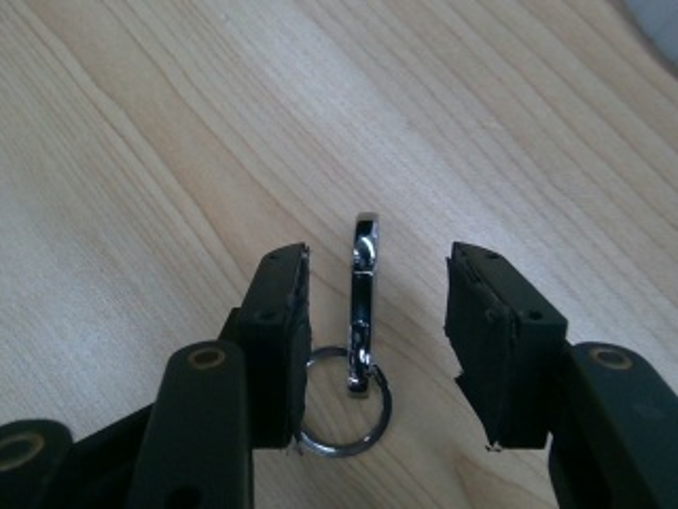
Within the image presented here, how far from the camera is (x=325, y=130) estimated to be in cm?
14.3

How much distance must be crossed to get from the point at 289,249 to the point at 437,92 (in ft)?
0.255

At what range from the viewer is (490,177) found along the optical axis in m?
0.138

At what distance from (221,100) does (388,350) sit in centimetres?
9.3

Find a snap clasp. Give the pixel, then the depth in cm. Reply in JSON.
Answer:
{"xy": [363, 308], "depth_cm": 9.6}

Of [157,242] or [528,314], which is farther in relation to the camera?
[157,242]

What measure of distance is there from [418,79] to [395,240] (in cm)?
5.2

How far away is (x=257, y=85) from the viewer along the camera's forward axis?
146mm

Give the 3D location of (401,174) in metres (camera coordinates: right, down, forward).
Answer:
(0.019, -0.024, 0.140)

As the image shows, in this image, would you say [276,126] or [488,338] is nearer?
[488,338]

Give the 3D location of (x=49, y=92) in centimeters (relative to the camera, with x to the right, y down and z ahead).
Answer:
(-9.4, -5.3, 14.9)

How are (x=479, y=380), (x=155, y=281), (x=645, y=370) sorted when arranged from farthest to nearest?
(x=155, y=281), (x=479, y=380), (x=645, y=370)

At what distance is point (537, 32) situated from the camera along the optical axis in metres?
0.146

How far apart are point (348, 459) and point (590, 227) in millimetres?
96

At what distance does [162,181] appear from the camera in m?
0.142

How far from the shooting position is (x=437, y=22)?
14.8 centimetres

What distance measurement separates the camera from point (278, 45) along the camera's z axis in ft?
0.487

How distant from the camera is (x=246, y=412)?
0.060m
